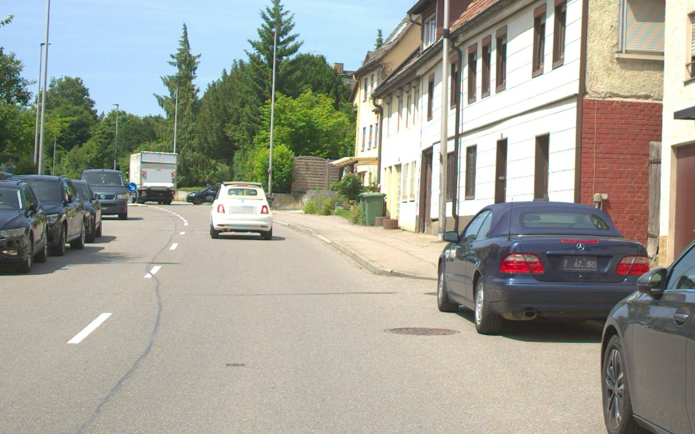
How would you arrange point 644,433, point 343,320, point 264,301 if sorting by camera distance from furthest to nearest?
point 264,301 > point 343,320 > point 644,433

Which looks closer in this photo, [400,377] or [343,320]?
[400,377]

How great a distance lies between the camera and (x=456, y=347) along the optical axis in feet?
43.8

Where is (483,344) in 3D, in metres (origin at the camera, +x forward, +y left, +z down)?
(13.76, -1.30, 1.21)

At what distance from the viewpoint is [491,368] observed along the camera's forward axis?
12.0m

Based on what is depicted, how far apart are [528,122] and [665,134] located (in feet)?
15.5

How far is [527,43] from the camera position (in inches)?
1158

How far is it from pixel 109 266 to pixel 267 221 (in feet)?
43.3

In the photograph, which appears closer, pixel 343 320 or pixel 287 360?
pixel 287 360

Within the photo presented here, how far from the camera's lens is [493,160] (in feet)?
105

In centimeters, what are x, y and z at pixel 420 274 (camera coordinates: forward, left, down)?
(2414, -123, 97)

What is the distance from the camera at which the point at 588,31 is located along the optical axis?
24.9 meters

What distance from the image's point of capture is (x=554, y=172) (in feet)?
89.0

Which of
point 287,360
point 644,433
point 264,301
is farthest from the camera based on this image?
point 264,301

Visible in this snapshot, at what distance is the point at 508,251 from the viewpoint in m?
13.9

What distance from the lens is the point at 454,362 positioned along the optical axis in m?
12.2

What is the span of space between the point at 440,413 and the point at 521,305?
4.68 m

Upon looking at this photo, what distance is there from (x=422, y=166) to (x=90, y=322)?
28.8 metres

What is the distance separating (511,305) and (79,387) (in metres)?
5.15

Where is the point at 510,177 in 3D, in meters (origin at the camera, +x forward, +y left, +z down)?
(30.48, -3.47, -0.83)

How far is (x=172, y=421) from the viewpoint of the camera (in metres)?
9.08

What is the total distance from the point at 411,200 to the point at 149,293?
28231mm

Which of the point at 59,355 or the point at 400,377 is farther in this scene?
the point at 59,355
